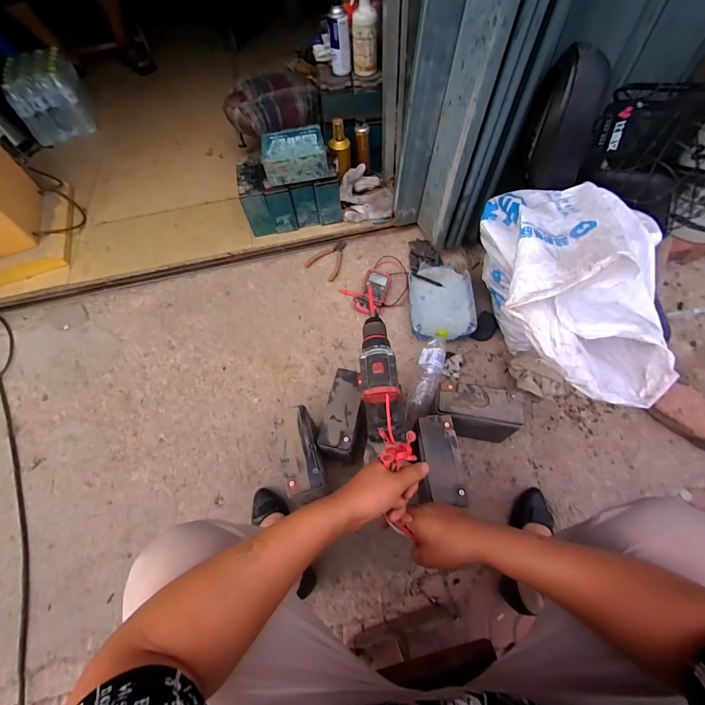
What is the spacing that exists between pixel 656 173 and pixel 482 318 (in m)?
0.48

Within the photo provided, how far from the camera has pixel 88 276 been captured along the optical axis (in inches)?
44.25

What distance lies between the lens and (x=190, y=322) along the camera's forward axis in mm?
1043

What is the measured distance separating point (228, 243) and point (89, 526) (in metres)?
0.88

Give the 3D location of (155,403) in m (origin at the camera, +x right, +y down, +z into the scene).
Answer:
(-0.546, 0.140, 0.949)

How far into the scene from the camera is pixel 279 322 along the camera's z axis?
1032mm

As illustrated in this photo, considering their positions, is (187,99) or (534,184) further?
(187,99)

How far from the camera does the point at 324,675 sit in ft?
1.21

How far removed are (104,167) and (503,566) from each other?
1.91 m

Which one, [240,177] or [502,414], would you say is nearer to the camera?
[502,414]

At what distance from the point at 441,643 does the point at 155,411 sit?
2.880 feet

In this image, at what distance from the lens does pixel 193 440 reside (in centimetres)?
90.4

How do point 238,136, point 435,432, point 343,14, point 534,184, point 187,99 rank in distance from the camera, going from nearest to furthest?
point 435,432 → point 534,184 → point 343,14 → point 238,136 → point 187,99

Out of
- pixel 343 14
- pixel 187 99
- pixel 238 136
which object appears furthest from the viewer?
pixel 187 99

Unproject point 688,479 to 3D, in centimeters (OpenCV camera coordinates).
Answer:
(81.3, 30.9, 83.2)

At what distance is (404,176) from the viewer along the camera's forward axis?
960 mm

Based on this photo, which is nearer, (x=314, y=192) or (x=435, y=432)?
(x=435, y=432)

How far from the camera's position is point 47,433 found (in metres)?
0.93

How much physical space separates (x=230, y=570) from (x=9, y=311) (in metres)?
1.26

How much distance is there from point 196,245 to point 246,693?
117.0 centimetres

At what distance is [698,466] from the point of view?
840 millimetres

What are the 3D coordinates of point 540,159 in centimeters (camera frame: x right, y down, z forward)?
(43.6, -44.8, 79.7)

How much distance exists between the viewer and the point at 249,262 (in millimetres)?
1107
